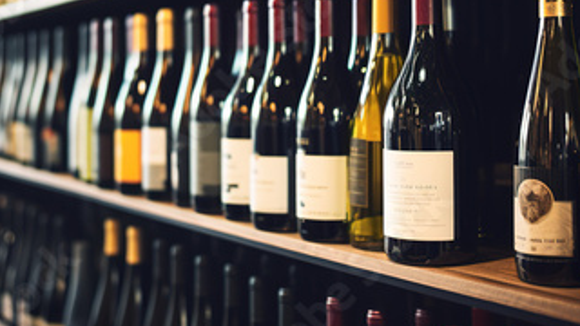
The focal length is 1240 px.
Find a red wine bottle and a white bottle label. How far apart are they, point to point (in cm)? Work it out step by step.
Red wine bottle: at (426, 153), depth ≈ 120.8 cm
White bottle label: at (419, 196), depth ≈ 120.5 cm
Difference across the image ≈ 4.3 cm
Depth difference = 120.8 − 120.5 = 0.3 cm
Straight-line distance = √(difference across the image² + depth difference²) = √(4.3² + 0.3²) = 4.3 cm
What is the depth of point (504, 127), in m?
1.442
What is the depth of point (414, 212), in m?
1.207
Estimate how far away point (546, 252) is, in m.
1.115
